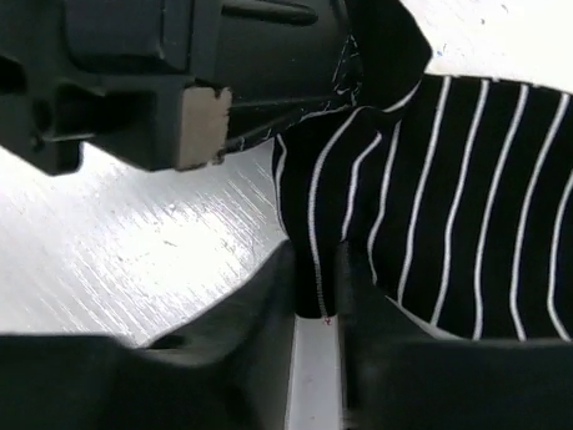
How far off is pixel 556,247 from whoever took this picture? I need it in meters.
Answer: 0.142 meters or so.
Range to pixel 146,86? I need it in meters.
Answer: 0.067 meters.
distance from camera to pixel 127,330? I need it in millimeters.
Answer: Estimated at 163 millimeters.
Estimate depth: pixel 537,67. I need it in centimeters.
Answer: Estimated at 14.7 centimeters.
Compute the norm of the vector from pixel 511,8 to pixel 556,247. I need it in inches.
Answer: Somewhere around 3.0 inches.
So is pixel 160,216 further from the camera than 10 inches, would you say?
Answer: no
